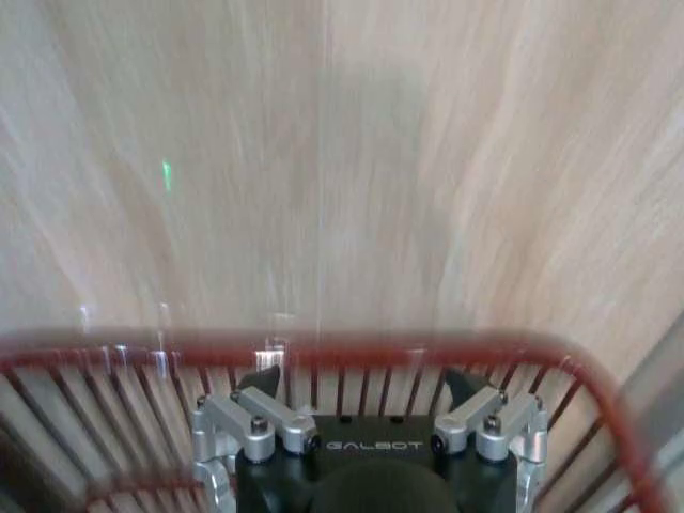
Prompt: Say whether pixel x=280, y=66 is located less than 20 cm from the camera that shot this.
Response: Yep

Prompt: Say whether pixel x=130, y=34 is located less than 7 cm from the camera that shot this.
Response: Nope

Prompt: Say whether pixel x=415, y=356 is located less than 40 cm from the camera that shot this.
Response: Yep

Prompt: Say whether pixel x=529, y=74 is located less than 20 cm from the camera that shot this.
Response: Yep

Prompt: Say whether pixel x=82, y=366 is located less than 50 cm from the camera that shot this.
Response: Yep

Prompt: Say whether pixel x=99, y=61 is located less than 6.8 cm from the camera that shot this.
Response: Nope

